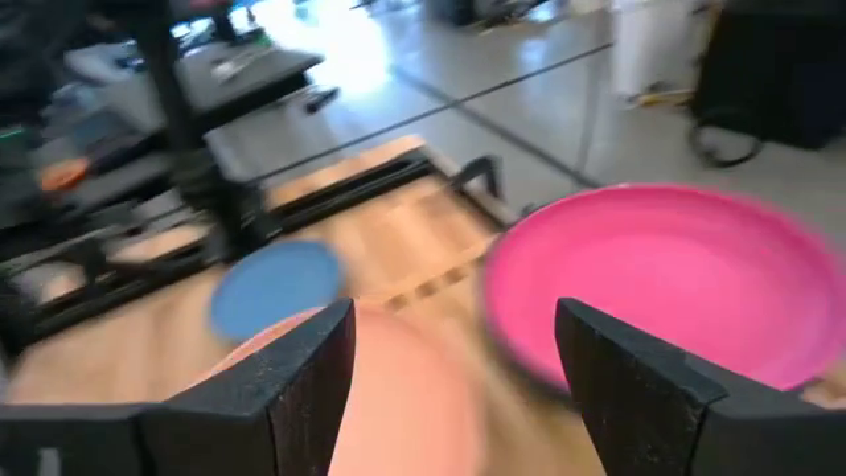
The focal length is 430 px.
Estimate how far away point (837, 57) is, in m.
1.601
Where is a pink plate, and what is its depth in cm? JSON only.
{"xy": [677, 257], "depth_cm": 30.4}
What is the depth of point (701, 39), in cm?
253.7
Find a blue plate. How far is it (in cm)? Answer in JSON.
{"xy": [283, 282], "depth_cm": 64.8}
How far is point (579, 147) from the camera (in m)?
2.293
